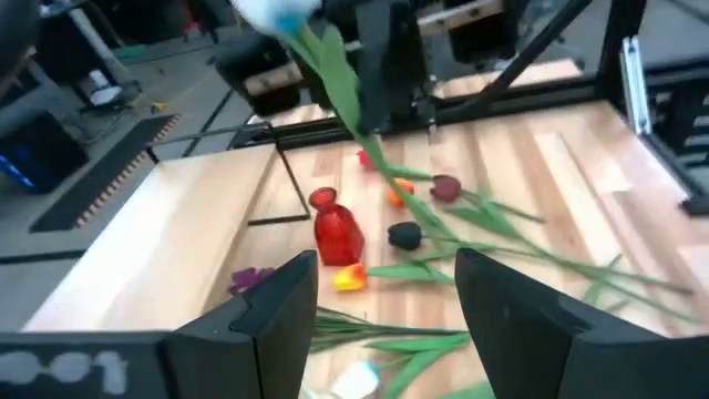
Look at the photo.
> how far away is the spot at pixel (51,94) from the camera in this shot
~294.0 cm
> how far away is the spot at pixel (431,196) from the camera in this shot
~55.8 cm
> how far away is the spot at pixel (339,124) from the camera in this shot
~76.0 cm
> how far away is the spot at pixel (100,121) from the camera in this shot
~342.3 cm
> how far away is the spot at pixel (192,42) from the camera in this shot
~488.5 cm
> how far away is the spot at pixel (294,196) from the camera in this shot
~64.3 cm
